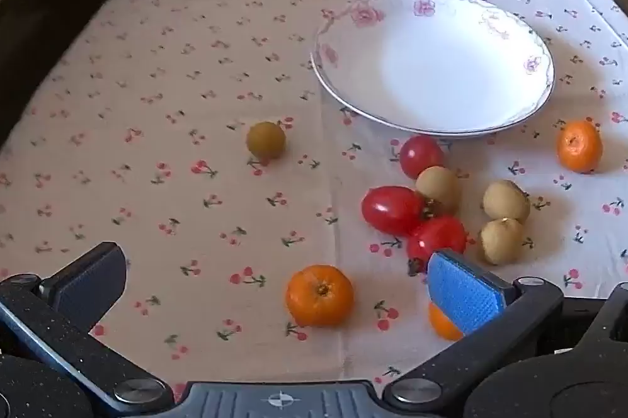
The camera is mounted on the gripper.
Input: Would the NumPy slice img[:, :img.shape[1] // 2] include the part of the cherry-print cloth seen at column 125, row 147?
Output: yes
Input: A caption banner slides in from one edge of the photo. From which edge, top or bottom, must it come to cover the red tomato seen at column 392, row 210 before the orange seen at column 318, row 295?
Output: top
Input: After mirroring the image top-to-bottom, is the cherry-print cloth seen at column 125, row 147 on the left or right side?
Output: left
